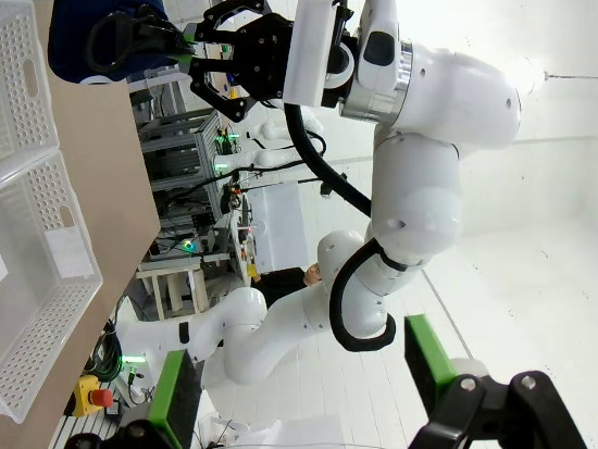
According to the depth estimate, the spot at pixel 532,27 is 3.49 metres from the camera.
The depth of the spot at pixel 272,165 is 2.84 metres.
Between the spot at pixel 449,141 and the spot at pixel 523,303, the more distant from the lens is the spot at pixel 523,303.
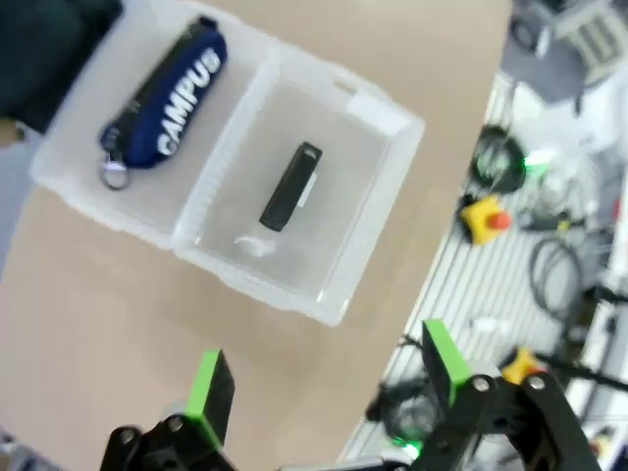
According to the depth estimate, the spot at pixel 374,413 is 0.64 metres from the camera.
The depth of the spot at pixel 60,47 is 0.39 metres.
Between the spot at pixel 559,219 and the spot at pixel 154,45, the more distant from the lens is the spot at pixel 559,219.
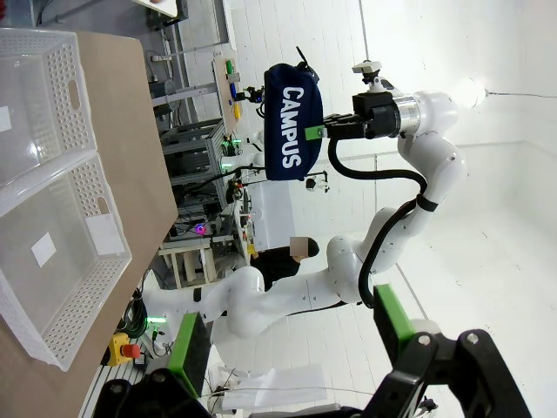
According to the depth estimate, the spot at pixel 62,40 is 0.37 metres from the camera.
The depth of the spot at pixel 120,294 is 0.61 metres.
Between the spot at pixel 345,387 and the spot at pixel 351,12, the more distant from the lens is the spot at pixel 351,12.
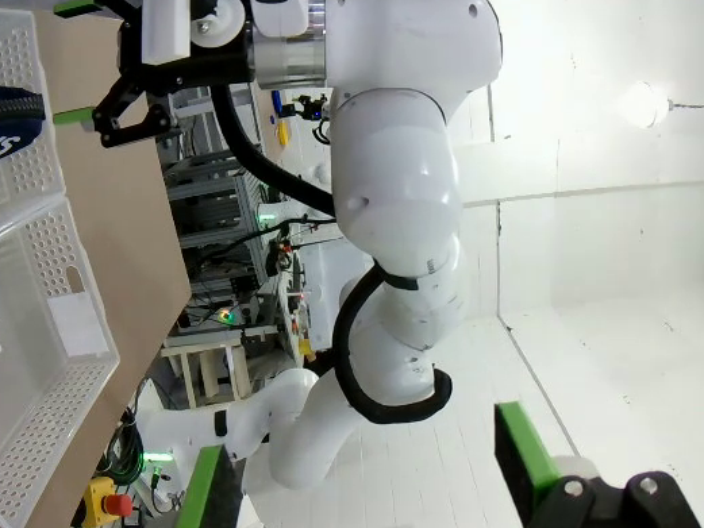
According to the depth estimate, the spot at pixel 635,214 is 4.17 metres from the camera.
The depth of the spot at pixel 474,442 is 3.33 metres.
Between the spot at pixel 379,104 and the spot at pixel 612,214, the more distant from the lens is the spot at pixel 612,214.
